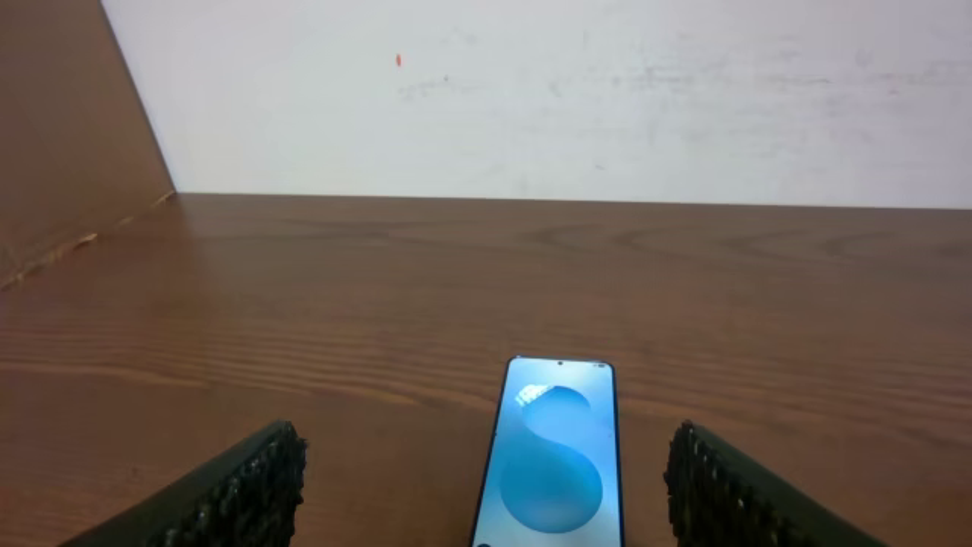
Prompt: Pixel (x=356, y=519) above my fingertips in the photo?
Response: No.

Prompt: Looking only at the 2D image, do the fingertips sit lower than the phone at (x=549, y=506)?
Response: No.

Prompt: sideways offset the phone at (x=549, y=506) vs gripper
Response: Right: 3.1 cm.

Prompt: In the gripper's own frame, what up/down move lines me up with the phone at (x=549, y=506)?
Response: Down: 14.8 cm.

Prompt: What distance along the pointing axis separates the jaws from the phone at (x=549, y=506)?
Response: About 10.5 cm.

